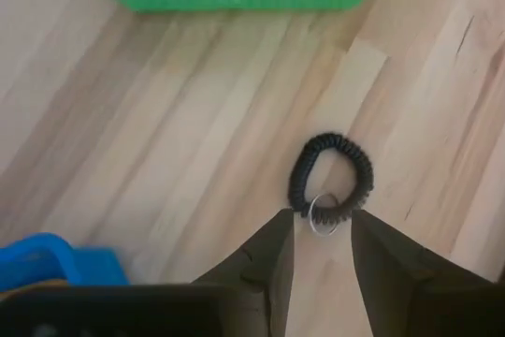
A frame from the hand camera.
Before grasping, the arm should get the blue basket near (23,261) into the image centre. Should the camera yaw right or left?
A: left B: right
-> A
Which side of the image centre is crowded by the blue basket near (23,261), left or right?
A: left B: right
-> A
